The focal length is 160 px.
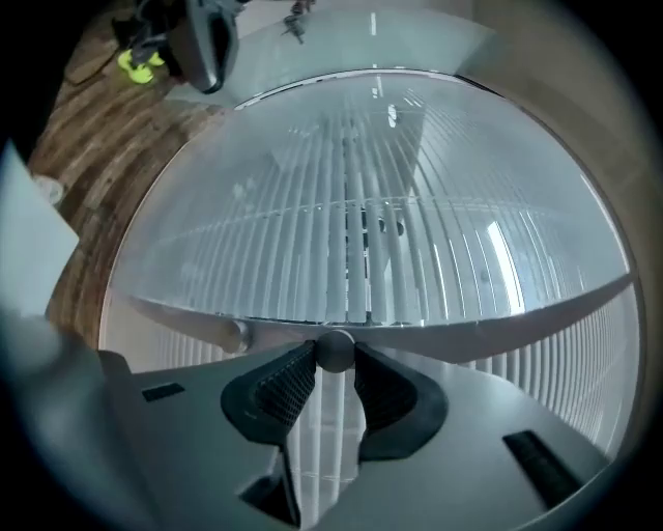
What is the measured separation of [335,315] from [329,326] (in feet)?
0.044

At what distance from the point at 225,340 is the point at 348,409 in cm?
13.1

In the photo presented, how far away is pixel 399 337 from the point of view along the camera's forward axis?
0.109 metres

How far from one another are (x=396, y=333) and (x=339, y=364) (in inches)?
1.94

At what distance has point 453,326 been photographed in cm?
10.3

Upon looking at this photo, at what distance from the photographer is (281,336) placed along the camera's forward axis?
0.126 m

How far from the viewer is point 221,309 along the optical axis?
15.8 centimetres

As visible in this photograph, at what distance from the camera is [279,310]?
146 millimetres

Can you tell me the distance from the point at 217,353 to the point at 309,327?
11.3 centimetres

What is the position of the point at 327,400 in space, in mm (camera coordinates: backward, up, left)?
(-104, -112, 4)

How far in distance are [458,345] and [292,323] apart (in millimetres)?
140

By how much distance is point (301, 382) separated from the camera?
0.267ft

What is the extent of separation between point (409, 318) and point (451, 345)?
0.041m

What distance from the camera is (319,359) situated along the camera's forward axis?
0.102m

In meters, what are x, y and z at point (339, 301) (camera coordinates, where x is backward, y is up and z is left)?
(-0.142, -0.035, -0.006)

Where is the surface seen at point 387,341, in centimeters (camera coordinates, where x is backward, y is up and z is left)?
(-10.9, -6.0, -4.2)

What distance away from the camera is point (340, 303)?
5.57 inches

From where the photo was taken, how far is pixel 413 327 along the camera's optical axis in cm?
11.0
